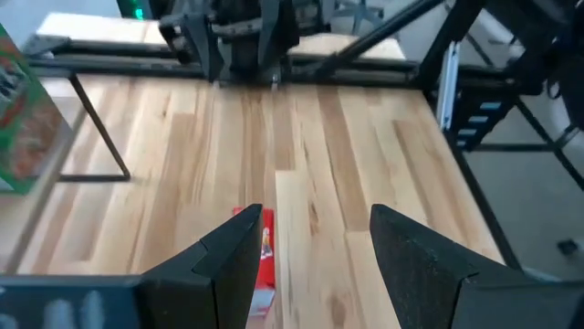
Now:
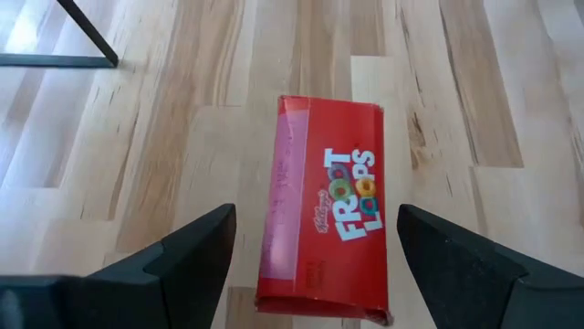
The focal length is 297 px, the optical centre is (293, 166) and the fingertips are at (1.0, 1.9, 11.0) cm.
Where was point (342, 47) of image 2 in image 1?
[270, 165]
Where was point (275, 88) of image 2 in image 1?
[230, 191]
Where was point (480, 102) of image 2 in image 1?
[348, 196]
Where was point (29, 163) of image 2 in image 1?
[70, 244]
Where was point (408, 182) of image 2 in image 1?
[309, 243]
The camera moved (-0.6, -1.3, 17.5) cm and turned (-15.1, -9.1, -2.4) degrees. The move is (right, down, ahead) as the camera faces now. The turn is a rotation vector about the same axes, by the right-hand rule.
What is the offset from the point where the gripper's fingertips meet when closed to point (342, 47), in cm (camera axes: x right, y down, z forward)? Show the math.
Match in image 1: (270, 165)
Lens distortion: small
With the camera's turn undone = (270, 165) rotated by (15.1, 9.1, 2.4) degrees = (319, 85)
Shift in y = 85 − 47 = 38 px
Pixels from centre = 85 − 166 = -81 px
Depth = (focal length × move down − pixels from centre × move ahead) ÷ shift = (297 × (-1.3) − (-81) × 17.5) ÷ 38 = (-386.1 − (-1417.5)) ÷ 38 = 1031.4 ÷ 38 = 27.1 cm
Right of the camera = (x − centre x) × depth ÷ focal length = (342 − 293) × 27.1 ÷ 297 = 4.5 cm
Down from the camera = (y − centre y) × depth ÷ focal length = (47 − 166) × 27.1 ÷ 297 = -10.9 cm
From the fingertips = (right, down, depth) − fingertips = (4.5, -10.9, 27.1) − (1.0, 1.9, 11.0) = (3.5, -12.8, 16.1) cm
Between the fingers? no
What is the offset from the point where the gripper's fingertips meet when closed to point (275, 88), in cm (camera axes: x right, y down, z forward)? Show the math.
Match in image 1: (230, 191)
Lens distortion: small
With the camera's turn undone = (230, 191) rotated by (15.1, 9.1, 2.4) degrees = (278, 111)
Shift in y = 111 − 88 = 23 px
Pixels from centre = 111 − 166 = -55 px
Depth = (focal length × move down − pixels from centre × move ahead) ÷ shift = (297 × (-1.3) − (-55) × 17.5) ÷ 23 = (-386.1 − (-962.5)) ÷ 23 = 576.4 ÷ 23 = 25.1 cm
Right of the camera = (x − centre x) × depth ÷ focal length = (275 − 293) × 25.1 ÷ 297 = -1.5 cm
Down from the camera = (y − centre y) × depth ÷ focal length = (88 − 166) × 25.1 ÷ 297 = -6.6 cm
From the fingertips = (right, down, depth) − fingertips = (-1.5, -6.6, 25.1) − (1.0, 1.9, 11.0) = (-2.5, -8.5, 14.1) cm
Between the fingers? no
